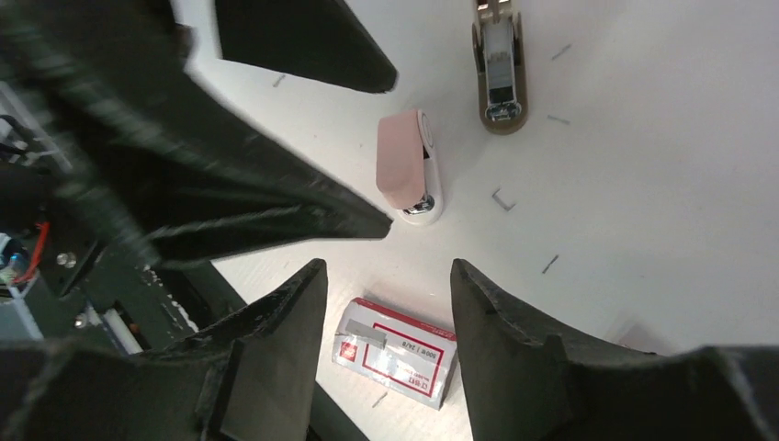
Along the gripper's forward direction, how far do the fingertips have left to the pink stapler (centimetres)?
6.4

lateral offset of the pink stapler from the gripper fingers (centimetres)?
right: 0.9

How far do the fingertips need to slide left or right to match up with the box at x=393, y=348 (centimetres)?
right: 0.2

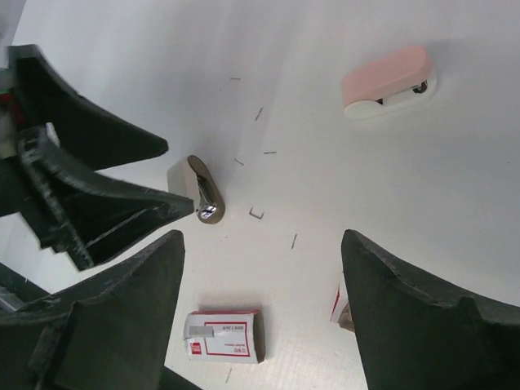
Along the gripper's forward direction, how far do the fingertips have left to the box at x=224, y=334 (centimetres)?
0.9

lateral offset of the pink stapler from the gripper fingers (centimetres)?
right: 8.4

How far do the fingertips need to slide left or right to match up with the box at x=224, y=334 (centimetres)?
left: 3.2

